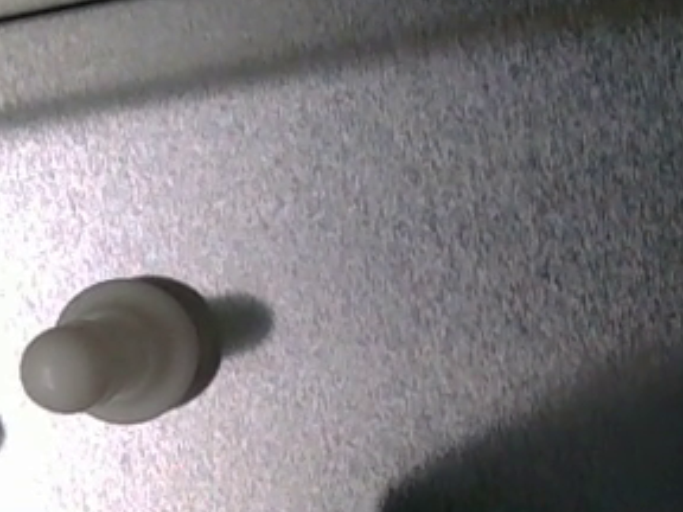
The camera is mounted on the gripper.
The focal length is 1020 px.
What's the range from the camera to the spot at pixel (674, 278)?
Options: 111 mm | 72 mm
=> 111 mm
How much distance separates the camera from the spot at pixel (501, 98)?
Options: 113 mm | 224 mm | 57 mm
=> 113 mm
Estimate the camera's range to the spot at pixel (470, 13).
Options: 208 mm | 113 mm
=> 113 mm
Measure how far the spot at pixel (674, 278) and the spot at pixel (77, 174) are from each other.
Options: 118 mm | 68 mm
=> 68 mm
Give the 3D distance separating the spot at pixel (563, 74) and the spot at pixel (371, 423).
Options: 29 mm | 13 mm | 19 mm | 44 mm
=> 44 mm
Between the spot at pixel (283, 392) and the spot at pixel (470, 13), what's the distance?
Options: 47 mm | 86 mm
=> 47 mm
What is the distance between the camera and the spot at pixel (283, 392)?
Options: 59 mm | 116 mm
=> 116 mm
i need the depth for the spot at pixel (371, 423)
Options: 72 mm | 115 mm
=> 115 mm
